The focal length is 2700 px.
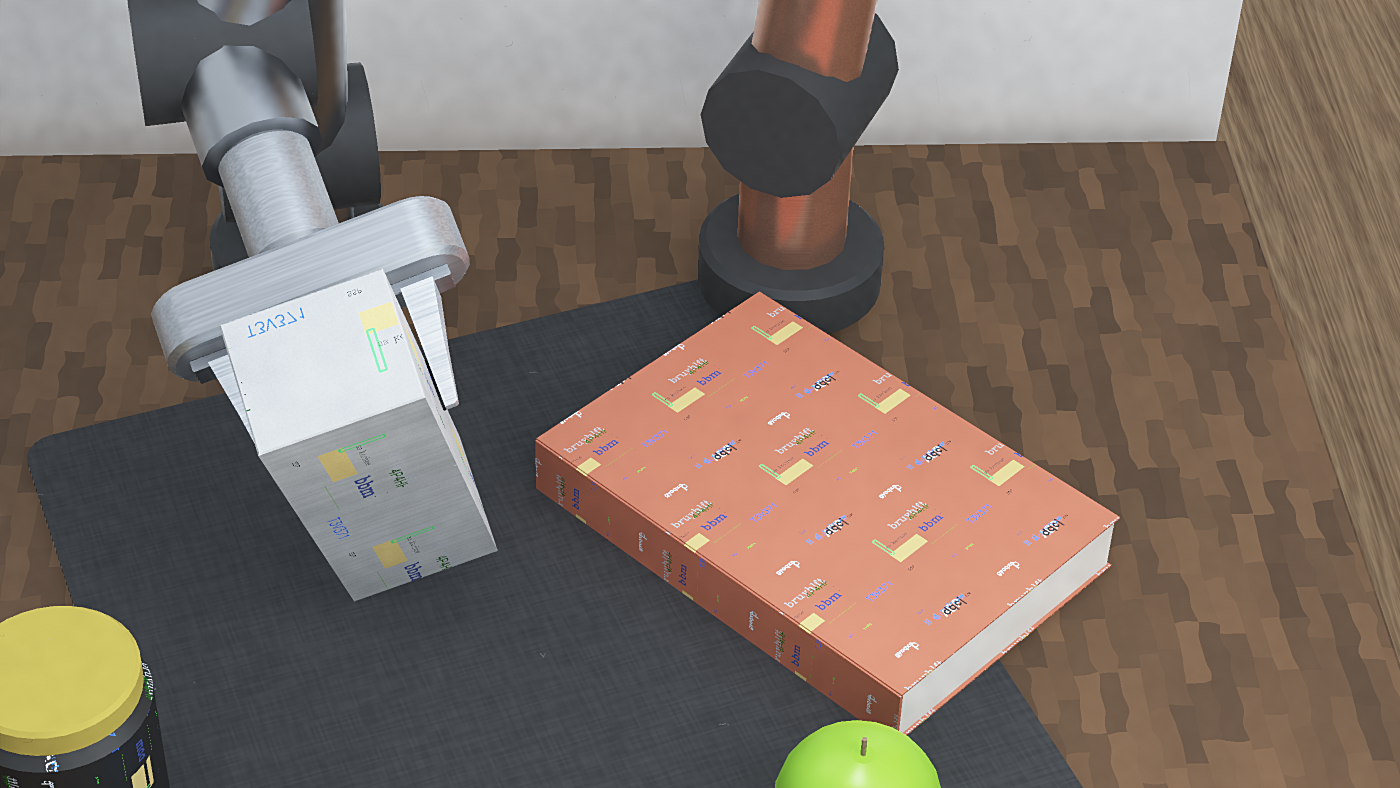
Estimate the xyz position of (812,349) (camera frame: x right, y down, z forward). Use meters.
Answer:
(0.060, -0.024, 1.441)

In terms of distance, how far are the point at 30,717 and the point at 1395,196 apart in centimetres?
209.2

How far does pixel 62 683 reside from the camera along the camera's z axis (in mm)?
1158

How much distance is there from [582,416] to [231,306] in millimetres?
224

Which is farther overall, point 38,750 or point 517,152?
point 517,152

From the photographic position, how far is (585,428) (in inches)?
54.73

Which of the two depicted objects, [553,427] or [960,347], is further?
[960,347]

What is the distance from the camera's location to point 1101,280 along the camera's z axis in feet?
5.085

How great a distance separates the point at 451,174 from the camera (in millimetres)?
1608

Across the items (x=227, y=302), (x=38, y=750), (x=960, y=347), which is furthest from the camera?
(x=960, y=347)

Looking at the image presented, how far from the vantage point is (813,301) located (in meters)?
1.479

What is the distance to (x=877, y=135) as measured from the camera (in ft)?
5.586

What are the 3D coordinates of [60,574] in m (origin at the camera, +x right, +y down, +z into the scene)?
(-0.321, 0.091, 1.355)

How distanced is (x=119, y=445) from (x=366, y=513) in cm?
25.3

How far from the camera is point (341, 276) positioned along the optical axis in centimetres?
124.5

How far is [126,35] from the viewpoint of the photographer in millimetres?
1621

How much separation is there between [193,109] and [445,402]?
0.639 ft
